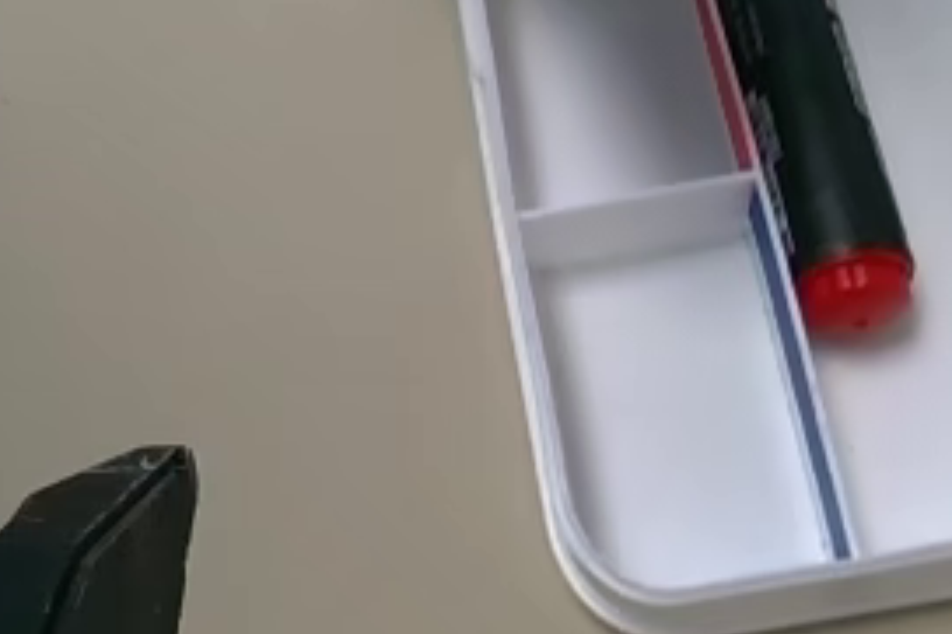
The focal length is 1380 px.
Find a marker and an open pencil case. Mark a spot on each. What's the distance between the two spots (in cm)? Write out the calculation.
Marker: pixel (796, 68), depth ≈ 20.9 cm
Open pencil case: pixel (673, 401), depth ≈ 20.3 cm
Difference in the image plane ≈ 5.4 cm
Depth difference = 20.9 − 20.3 = 0.6 cm
Distance = √(difference in the image plane² + depth difference²) = √(5.4² + 0.6²) = 5.4 cm
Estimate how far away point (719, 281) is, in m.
0.210
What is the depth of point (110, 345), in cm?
22.1
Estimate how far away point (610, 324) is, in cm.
20.9
